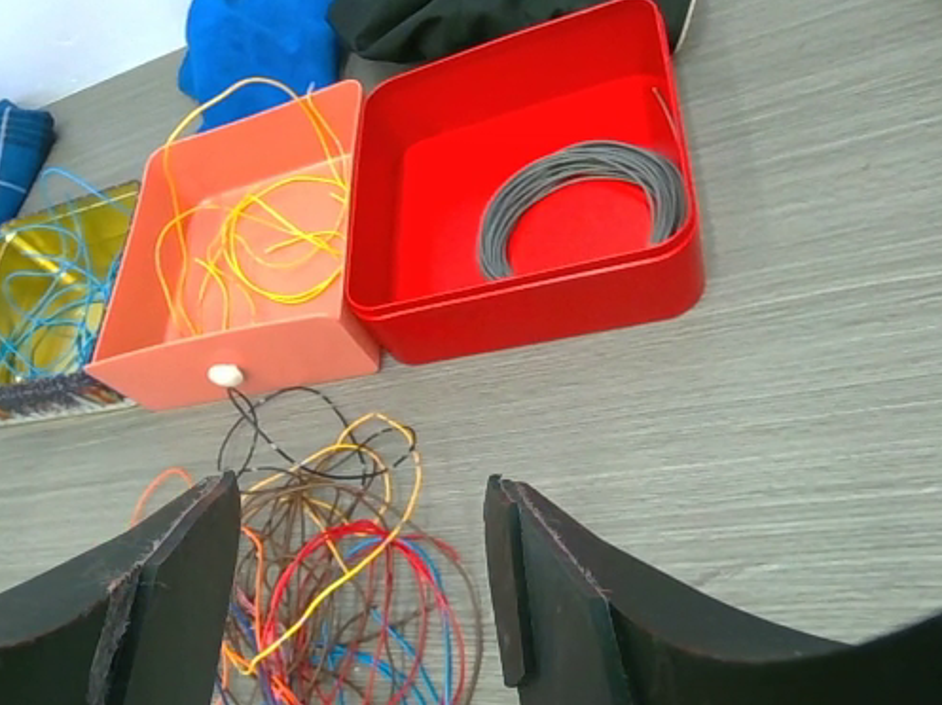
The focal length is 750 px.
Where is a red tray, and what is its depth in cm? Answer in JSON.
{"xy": [452, 127], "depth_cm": 51.1}
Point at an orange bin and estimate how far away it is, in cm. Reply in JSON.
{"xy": [228, 298], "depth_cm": 54.3}
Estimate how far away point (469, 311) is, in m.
0.390
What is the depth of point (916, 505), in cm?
30.3
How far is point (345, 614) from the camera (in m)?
0.390
